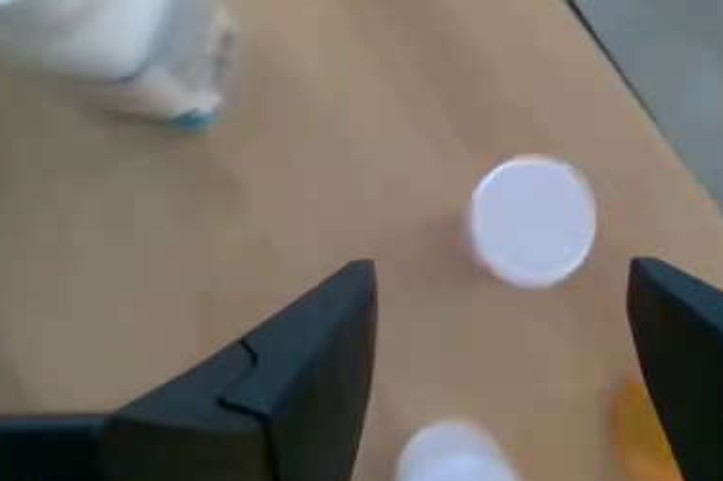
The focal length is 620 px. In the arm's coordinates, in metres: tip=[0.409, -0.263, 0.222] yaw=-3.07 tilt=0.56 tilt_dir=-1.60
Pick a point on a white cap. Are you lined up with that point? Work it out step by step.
White cap: pixel (532, 221)
Spot straight below the gripper: (500, 285)
Offset right in the image: about 0.006 m
Offset up in the image: about 0.013 m
Image right, in the arm's axes = (cos(yaw), sin(yaw)) = (cos(-3.07), sin(-3.07)) = (-0.997, -0.072)
Image up, in the arm's axes = (-sin(yaw), cos(yaw)) = (0.072, -0.997)
Move = offset right * image right + offset up * image up = 0.006 * (-0.997, -0.072) + 0.013 * (0.072, -0.997) = (-0.005, -0.013) m
New position = tip + move = (0.409, -0.263) + (-0.005, -0.013) = (0.404, -0.276) m
Distance to move = sqrt((-0.005)^2 + (-0.013)^2) = 0.014 m
Lined up (within 0.02 m)? 0.014 < 0.02, so yes
